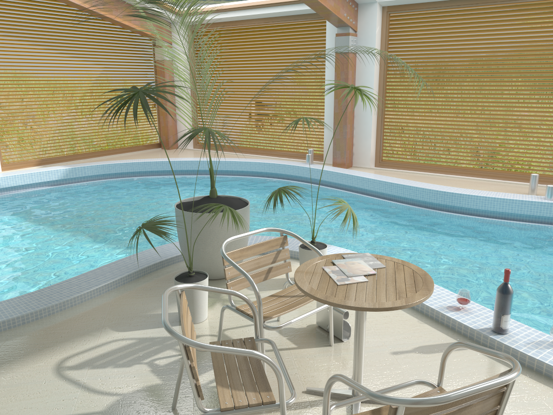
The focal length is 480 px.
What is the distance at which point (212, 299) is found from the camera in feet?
12.6

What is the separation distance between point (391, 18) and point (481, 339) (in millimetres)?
7477

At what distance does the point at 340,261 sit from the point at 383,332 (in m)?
0.98

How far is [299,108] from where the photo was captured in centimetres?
1063

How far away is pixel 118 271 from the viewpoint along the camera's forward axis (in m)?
4.20

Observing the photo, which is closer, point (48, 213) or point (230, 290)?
point (230, 290)

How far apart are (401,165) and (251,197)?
3111 millimetres

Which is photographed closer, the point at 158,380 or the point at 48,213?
the point at 158,380

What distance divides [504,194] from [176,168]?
6.30m

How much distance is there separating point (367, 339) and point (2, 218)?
20.1 ft

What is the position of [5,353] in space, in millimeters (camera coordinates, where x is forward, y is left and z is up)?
(3088, 1750, -942)

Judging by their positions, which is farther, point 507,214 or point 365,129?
point 365,129

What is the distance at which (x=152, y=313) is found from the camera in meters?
3.62

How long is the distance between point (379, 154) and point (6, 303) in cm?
740

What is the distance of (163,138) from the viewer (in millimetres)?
12222

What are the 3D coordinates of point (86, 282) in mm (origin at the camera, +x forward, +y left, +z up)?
(3970, 1574, -625)

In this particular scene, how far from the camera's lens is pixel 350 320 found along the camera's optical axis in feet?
11.4

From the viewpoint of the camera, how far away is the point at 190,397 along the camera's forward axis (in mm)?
2646

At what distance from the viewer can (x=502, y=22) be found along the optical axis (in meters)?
8.06

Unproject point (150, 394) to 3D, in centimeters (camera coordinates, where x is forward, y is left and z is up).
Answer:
(268, 71, -104)

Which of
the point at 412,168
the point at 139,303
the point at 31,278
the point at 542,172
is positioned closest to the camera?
the point at 139,303

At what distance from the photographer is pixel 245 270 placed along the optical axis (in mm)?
3038

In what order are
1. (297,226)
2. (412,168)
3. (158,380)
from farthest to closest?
(412,168)
(297,226)
(158,380)
